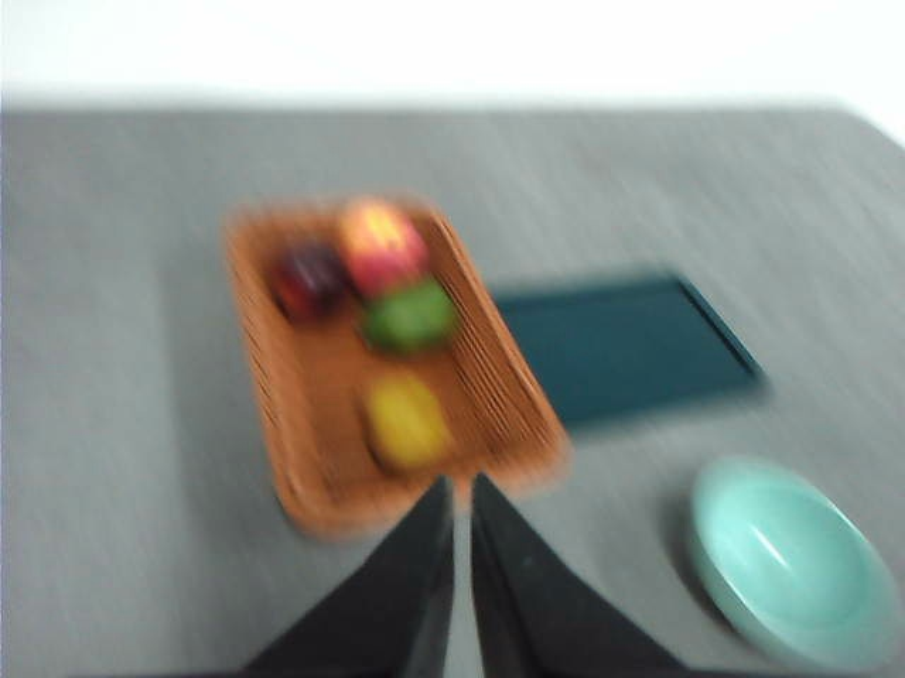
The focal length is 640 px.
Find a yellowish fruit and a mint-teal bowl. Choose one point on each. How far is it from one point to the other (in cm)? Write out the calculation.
Yellowish fruit: at (407, 421), depth ≈ 43.8 cm
Mint-teal bowl: at (792, 558), depth ≈ 46.8 cm
Offset in the image plane ≈ 29.5 cm
Depth offset = 46.8 - 43.8 = 3.0 cm
Total distance = √(offset in the image plane² + depth offset²) = √(29.5² + 3.0²) = 29.7 cm
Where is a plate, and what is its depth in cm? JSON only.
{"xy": [622, 346], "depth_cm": 60.6}
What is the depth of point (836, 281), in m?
0.753
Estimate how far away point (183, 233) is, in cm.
61.3
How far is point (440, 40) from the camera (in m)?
0.803
